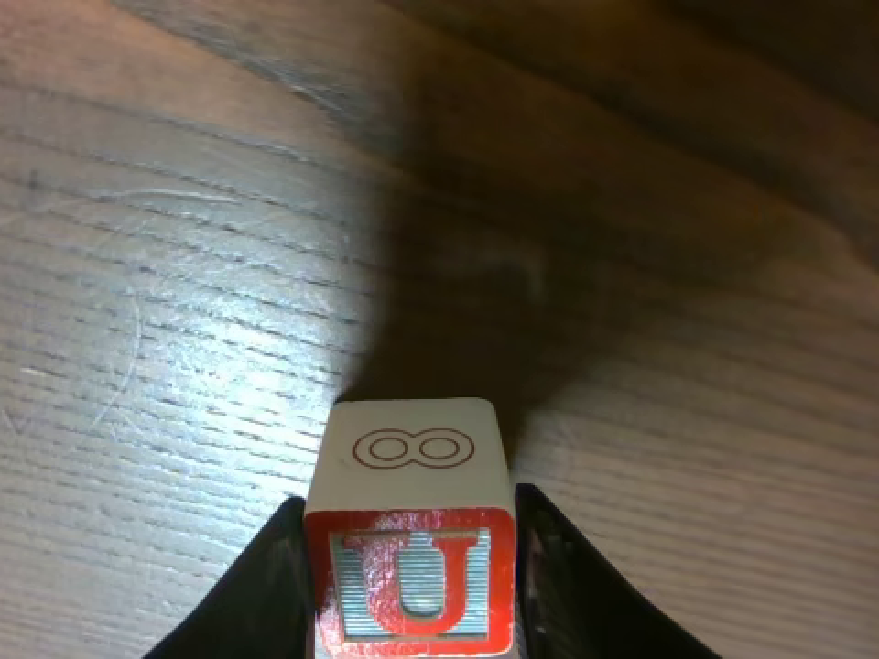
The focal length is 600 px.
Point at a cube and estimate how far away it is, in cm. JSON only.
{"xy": [409, 506], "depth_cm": 8.3}
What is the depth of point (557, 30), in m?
0.09
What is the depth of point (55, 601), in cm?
13.3
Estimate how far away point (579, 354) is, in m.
0.10
